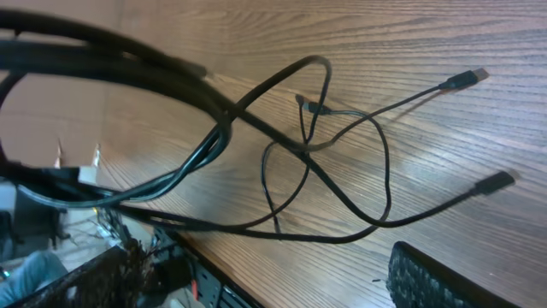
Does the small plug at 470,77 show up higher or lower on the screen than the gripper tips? Higher.
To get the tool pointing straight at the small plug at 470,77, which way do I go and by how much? Right: 0.220 metres and up: 0.020 metres.
